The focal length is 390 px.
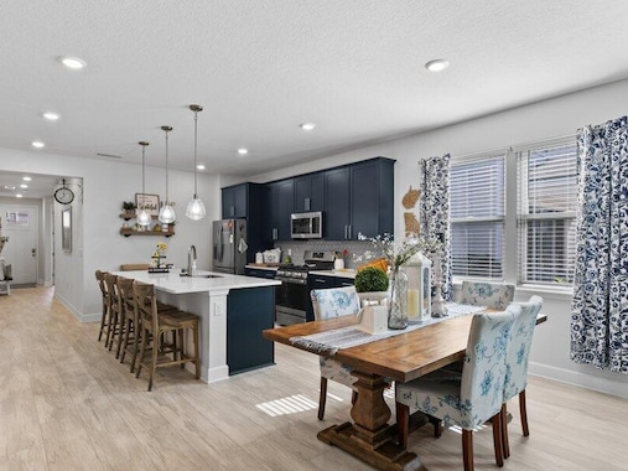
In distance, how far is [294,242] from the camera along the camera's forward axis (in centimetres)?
680

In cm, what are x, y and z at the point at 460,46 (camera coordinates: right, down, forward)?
(100, -129, 267)

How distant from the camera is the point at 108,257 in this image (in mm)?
6434

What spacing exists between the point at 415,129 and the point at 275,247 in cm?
356

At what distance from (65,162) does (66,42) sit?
401cm

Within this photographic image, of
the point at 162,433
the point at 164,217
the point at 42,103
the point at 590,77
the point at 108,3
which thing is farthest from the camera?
the point at 164,217

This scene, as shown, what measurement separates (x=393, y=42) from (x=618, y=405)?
3.25m

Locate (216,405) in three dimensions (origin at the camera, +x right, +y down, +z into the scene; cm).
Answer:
(-77, 134, 305)

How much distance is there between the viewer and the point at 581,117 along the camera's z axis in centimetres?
347

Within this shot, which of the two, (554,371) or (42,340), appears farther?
(42,340)

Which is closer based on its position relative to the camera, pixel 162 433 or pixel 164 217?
pixel 162 433

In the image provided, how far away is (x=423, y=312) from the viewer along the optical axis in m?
2.60

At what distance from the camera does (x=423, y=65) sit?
9.68 ft

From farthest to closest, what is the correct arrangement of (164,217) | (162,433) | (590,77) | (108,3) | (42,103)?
(164,217), (42,103), (590,77), (162,433), (108,3)

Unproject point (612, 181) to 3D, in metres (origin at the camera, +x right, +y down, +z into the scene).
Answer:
(2.44, -0.44, 3.17)

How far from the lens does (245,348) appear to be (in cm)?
386

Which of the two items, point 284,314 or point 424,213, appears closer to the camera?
point 424,213

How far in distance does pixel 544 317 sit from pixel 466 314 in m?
0.50

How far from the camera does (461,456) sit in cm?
234

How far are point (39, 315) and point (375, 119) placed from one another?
643cm

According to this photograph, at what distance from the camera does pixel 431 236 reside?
175 inches

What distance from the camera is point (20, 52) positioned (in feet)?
9.07

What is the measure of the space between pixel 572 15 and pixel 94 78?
11.2 ft
